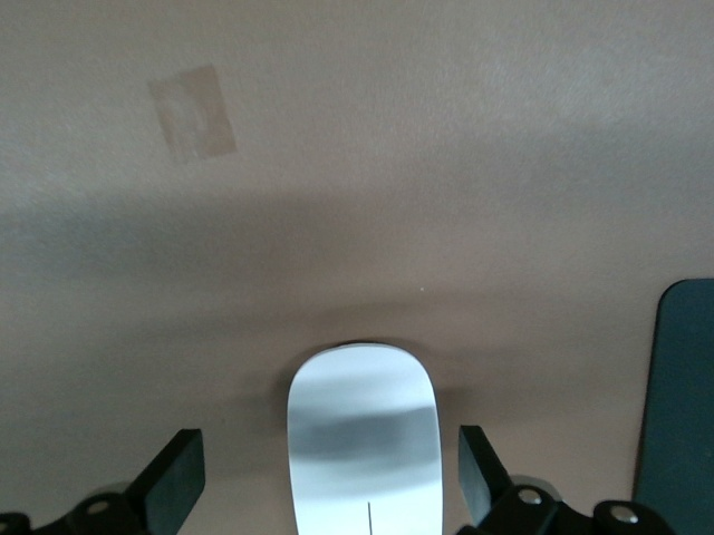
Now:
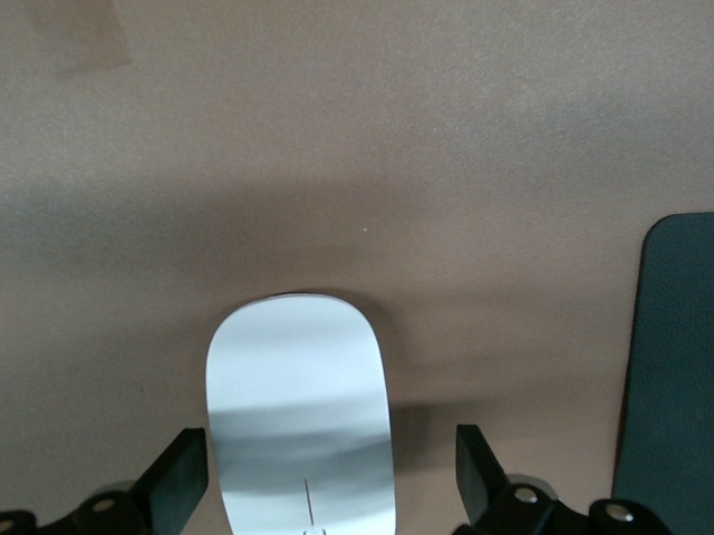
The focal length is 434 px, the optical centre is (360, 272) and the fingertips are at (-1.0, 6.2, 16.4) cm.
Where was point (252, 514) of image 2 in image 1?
[320, 528]
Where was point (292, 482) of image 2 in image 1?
[357, 502]
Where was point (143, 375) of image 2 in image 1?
[227, 407]
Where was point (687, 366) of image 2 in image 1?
[698, 409]
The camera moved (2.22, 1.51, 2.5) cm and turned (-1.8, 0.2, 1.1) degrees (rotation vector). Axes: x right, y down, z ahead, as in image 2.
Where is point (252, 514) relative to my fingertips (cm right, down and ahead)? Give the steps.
Match in image 1: (320, 528)
Lens distortion: small
Without the rotation = (320, 528) rotated by (1.8, -0.2, -1.1) degrees = (324, 511)
Disparity in x = 324 - 252 = 72 px
Pixels from centre = 324 - 360 = -36 px
Depth = (focal length * move right - pixels from centre * move ahead) / disparity = (434 * 2.22 - (-36) * 2.5) / 72 = (963.48 - (-90)) / 72 = 1053.48 / 72 = 14.6 cm
Right of the camera = (x - centre x) * depth / focal length = (252 - 360) * 14.6 / 434 = -3.6 cm
Down from the camera = (y - centre y) * depth / focal length = (514 - 272) * 14.6 / 434 = 8.1 cm
Offset = (right, down, depth) - fingertips = (-3.6, 8.1, 14.6) - (-1.0, 6.2, 16.4) = (-2.6, 1.9, -1.8) cm
Between the fingers? no
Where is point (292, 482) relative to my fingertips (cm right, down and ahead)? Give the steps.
Match in image 1: (357, 502)
Lens distortion: small
Without the rotation = (357, 502) rotated by (1.8, -0.2, -1.1) degrees = (360, 485)
Disparity in x = 360 - 292 = 68 px
Pixels from centre = 360 - 360 = 0 px
Depth = (focal length * move right - pixels from centre * move ahead) / disparity = (434 * 2.22 - 0 * 2.5) / 68 = (963.48 - 0) / 68 = 963.48 / 68 = 14.2 cm
Right of the camera = (x - centre x) * depth / focal length = (292 - 360) * 14.2 / 434 = -2.2 cm
Down from the camera = (y - centre y) * depth / focal length = (482 - 272) * 14.2 / 434 = 6.9 cm
Offset = (right, down, depth) - fingertips = (-2.2, 6.9, 14.2) - (-1.0, 6.2, 16.4) = (-1.2, 0.7, -2.2) cm
Between the fingers? yes
